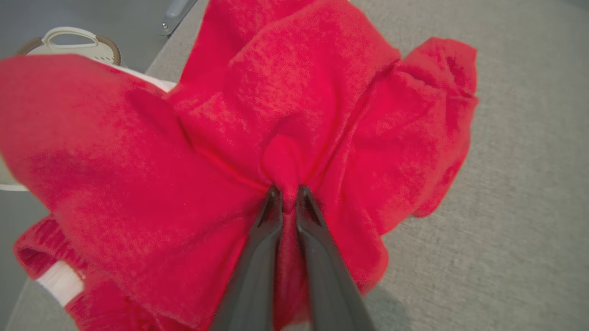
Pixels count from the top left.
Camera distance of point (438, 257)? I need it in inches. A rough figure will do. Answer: 4
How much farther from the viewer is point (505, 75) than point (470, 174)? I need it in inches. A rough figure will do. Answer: 1
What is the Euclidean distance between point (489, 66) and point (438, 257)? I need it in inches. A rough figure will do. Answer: 5
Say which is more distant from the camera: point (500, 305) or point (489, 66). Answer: point (489, 66)
